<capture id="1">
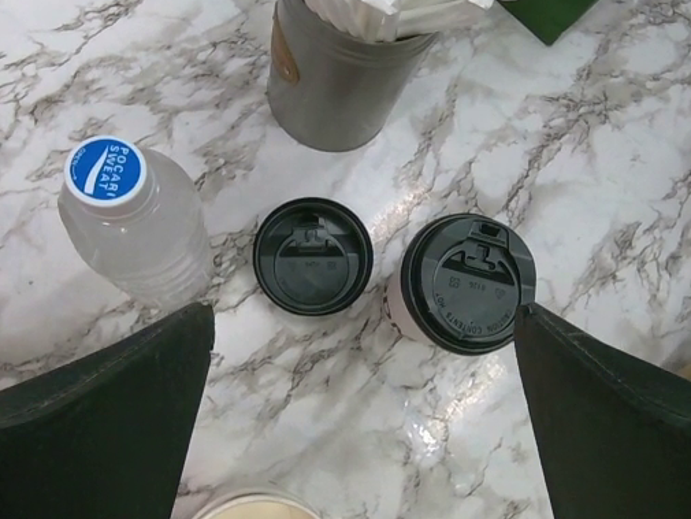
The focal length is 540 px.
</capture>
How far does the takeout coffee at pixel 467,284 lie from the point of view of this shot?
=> 32.4 centimetres.
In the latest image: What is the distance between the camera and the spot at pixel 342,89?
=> 35.6 centimetres.
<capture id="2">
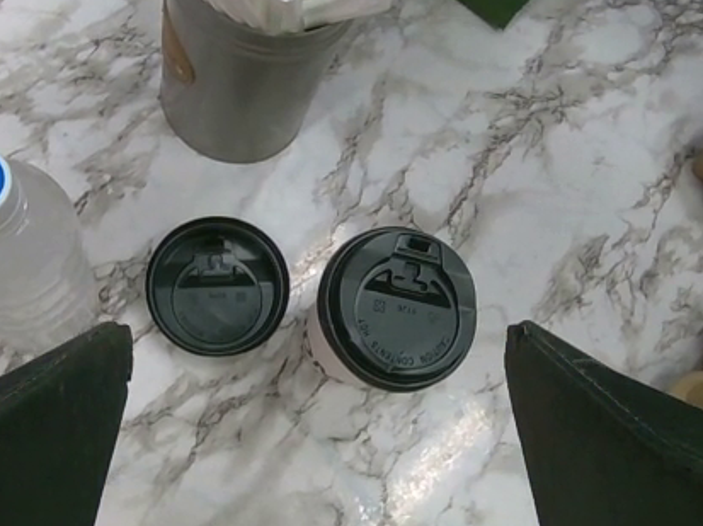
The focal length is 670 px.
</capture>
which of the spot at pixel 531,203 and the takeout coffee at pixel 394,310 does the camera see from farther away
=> The spot at pixel 531,203.
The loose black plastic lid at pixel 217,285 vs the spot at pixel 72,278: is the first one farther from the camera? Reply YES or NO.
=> YES.
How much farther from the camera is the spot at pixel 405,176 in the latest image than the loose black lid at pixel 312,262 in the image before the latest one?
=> 8.9 centimetres.
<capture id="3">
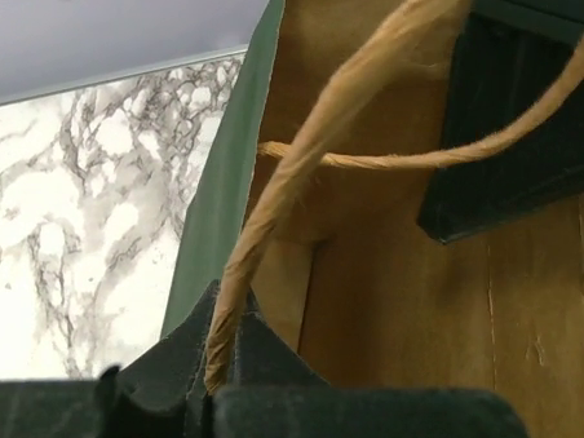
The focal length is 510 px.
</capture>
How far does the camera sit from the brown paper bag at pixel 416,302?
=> 23.7 centimetres.
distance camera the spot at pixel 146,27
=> 55.1 centimetres.
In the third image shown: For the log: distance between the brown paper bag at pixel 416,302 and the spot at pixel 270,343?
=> 15.4 centimetres.
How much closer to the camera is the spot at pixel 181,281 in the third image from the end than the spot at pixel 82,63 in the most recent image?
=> 26.4 centimetres.
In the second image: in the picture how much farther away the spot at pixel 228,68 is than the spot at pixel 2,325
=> 6.2 centimetres.
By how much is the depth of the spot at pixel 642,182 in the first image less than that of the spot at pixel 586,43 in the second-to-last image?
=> 9.5 centimetres.
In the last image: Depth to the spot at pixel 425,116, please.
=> 21.6 centimetres.
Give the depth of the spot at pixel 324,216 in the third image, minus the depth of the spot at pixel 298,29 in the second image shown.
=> -6.6 centimetres.
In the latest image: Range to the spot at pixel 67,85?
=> 56.5 centimetres.
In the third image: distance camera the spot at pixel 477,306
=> 21.7 centimetres.
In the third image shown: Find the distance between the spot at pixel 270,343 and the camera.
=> 9.7 centimetres.
